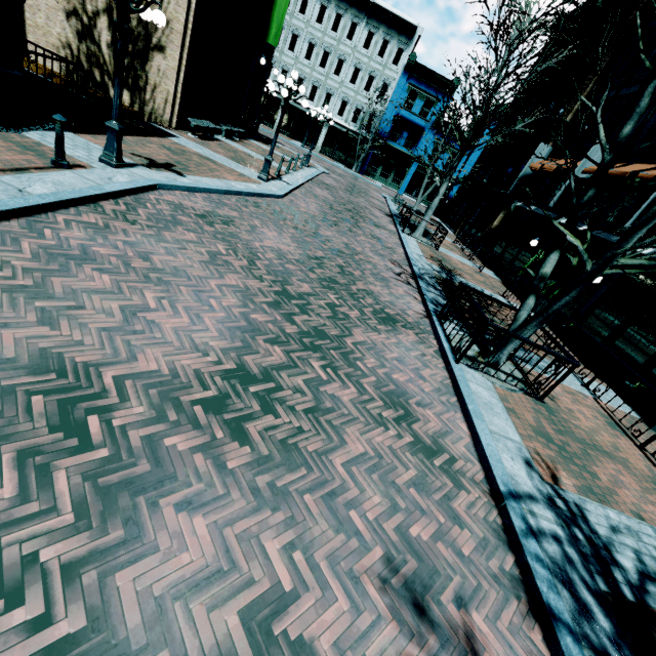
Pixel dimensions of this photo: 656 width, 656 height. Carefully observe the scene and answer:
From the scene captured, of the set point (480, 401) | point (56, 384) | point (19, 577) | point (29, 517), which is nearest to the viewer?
point (19, 577)

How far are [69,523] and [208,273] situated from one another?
4110 millimetres

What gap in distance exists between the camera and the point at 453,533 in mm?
3396

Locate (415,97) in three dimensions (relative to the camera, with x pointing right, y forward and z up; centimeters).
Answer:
(892, 3338, 2341)

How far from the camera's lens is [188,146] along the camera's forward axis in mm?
12266

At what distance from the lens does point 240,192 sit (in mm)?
10203

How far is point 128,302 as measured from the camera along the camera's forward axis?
4.19 metres

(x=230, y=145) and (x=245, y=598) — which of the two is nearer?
(x=245, y=598)

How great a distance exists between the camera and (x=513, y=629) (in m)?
2.85

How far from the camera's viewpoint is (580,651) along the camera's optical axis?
2.78 meters

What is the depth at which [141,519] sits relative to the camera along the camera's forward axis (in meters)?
2.39

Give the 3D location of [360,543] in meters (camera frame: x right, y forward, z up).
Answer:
(0.29, 2.91, -1.91)

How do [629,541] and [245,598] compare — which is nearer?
[245,598]

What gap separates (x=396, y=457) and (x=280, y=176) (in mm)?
14236

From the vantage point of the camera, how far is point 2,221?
14.6ft

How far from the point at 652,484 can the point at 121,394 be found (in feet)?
27.7

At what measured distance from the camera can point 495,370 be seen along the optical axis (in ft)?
22.9

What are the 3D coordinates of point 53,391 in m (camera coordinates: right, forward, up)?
(-2.41, 2.88, -0.55)

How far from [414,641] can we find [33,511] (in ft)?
9.39

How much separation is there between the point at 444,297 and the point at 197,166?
8.84 meters

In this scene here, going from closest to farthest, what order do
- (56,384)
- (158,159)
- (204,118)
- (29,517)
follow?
1. (29,517)
2. (56,384)
3. (158,159)
4. (204,118)

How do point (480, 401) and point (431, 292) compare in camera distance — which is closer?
point (480, 401)

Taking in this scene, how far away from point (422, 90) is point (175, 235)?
36578 mm
